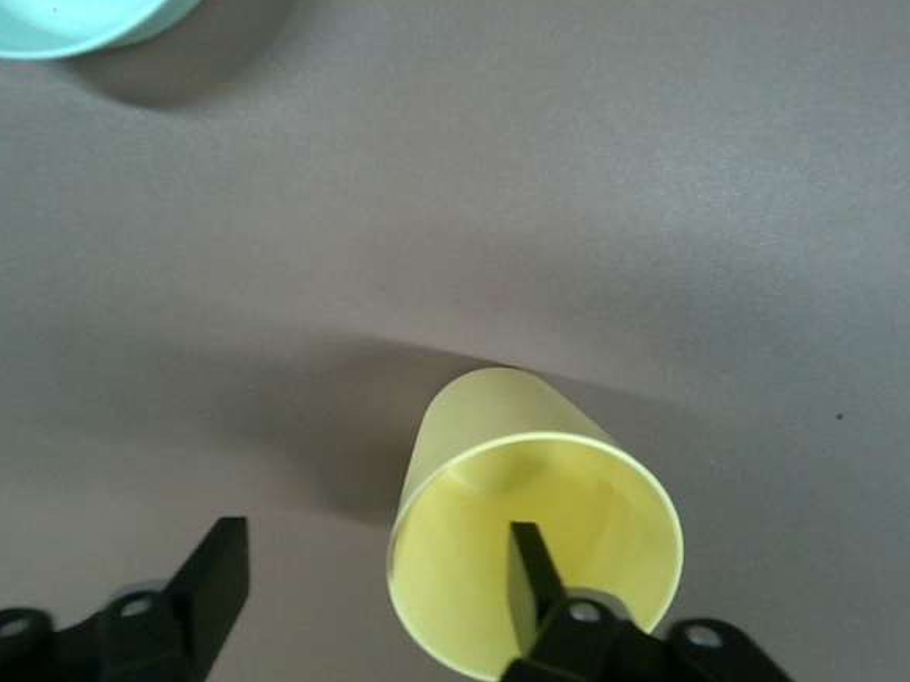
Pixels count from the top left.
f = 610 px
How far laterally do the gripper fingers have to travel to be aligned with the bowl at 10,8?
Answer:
11.5cm left
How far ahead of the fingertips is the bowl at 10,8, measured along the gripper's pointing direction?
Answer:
about 3.6cm
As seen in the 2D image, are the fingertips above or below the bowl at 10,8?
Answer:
below
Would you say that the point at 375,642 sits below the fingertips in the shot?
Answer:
yes
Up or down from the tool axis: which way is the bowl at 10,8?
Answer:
up
